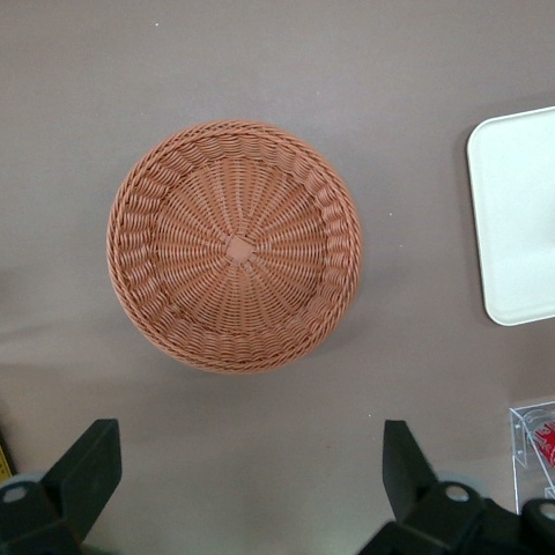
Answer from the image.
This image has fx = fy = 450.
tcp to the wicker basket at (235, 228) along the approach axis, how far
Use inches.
15.9
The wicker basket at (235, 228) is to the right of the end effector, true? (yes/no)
No
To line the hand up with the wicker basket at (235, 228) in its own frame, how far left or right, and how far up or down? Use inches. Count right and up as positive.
(-2.0, 2.1)
